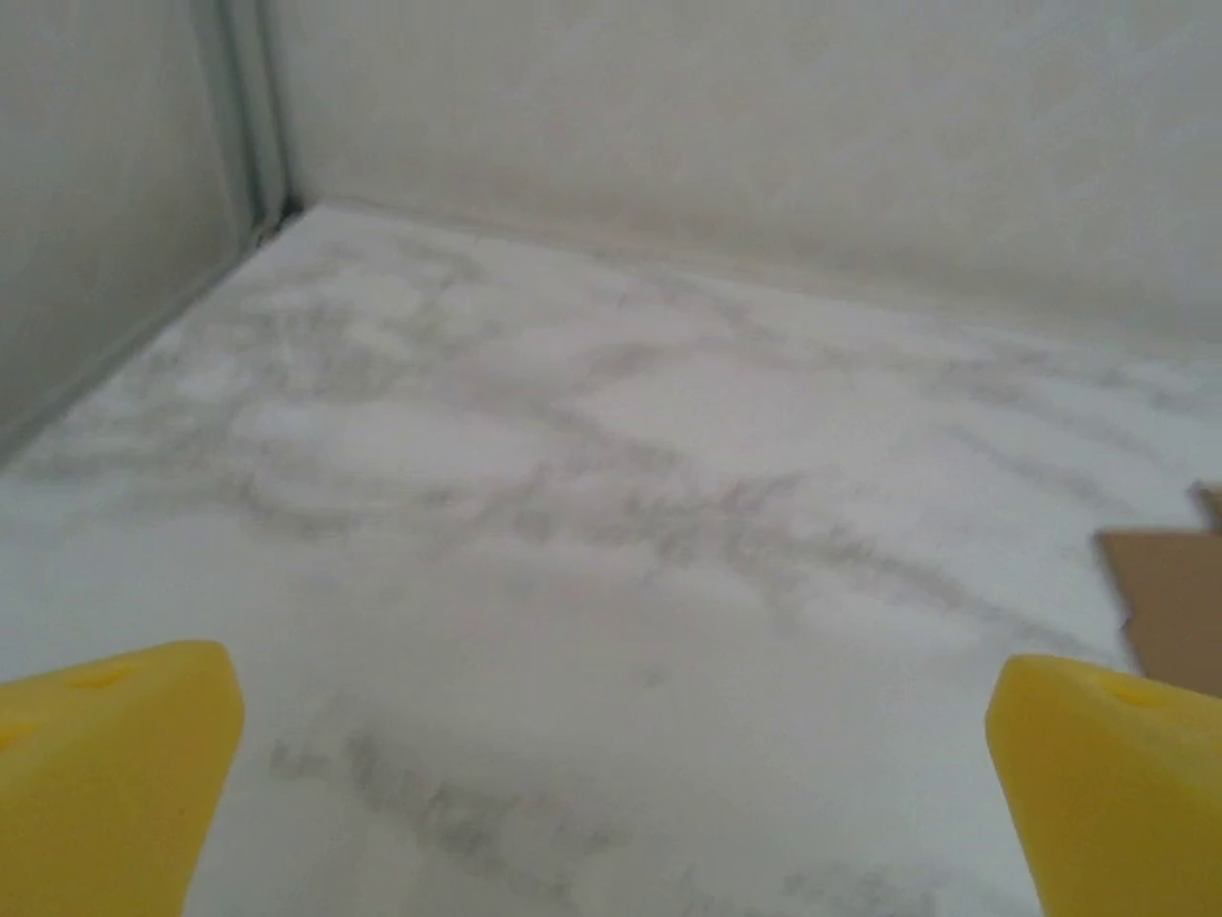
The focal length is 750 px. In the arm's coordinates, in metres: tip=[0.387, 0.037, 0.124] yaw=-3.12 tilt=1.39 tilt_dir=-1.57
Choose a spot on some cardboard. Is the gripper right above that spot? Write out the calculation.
Cardboard: pixel (1165, 572)
Where the gripper would land: below the picture
Offset right in the picture ≈ 0.230 m
Offset up in the picture ≈ 0.145 m
Picture right, in the arm's axes = (cos(yaw), sin(yaw)) = (cos(-3.12), sin(-3.12)) = (-1.000, -0.022)
Picture up, in the arm's axes = (-sin(yaw), cos(yaw)) = (0.022, -1.000)
Move = offset right × picture right + offset up × picture up = 0.230 × (-1.000, -0.022) + 0.145 × (0.022, -1.000) = (-0.227, -0.150) m
New position = tip + move = (0.387, 0.037) + (-0.227, -0.150) = (0.160, -0.113) m
Distance to move = √((-0.227)² + (-0.150)²) = 0.272 m
Lined up (within 0.02 m)? 0.272 ≥ 0.02, so no
